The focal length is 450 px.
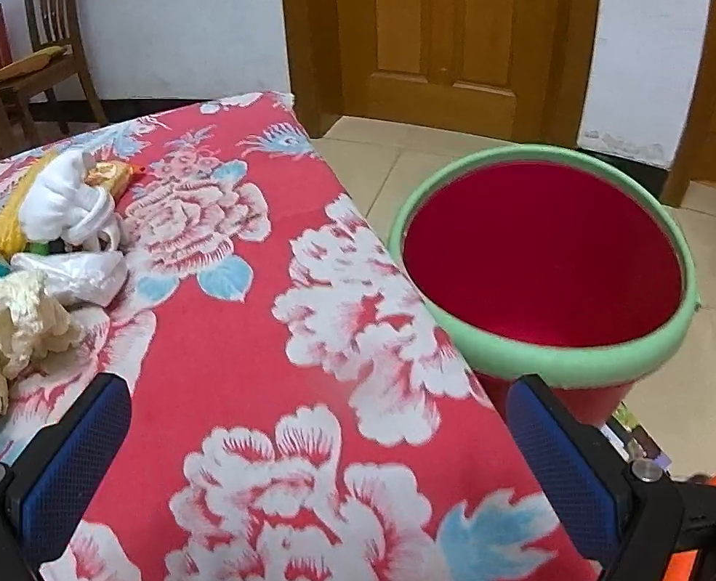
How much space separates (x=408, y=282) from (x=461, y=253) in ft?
0.675

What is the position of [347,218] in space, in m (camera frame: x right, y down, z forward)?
(-0.007, -0.047, 0.288)

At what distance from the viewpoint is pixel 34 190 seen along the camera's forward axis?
8.49 inches

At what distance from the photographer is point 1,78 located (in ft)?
3.922

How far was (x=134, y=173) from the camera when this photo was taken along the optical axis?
33.9 centimetres

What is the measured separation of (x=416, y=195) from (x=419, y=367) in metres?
0.195

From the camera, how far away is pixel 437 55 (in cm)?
140.0

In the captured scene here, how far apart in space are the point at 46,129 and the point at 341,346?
2347 mm

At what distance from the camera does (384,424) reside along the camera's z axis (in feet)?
0.610

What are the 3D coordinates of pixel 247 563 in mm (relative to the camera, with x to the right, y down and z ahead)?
(-39, 103, 141)

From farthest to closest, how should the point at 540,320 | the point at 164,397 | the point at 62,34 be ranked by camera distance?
the point at 62,34 → the point at 540,320 → the point at 164,397

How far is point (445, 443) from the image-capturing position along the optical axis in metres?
0.178

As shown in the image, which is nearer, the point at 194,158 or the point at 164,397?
the point at 164,397

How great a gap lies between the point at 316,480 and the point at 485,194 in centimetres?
31.9

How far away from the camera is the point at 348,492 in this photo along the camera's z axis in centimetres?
16.4

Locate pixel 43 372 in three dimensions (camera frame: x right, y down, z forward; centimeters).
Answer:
(-16.7, 4.8, 19.5)

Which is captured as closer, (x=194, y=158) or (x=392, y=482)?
(x=392, y=482)

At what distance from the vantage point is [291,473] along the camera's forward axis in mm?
170

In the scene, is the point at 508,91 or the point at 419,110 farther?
the point at 419,110

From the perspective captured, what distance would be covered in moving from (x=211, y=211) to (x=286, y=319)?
11.9 cm

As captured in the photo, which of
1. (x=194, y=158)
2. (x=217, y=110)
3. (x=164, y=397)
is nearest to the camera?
(x=164, y=397)

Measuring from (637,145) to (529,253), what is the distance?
1108mm

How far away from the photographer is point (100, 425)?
3.45 inches
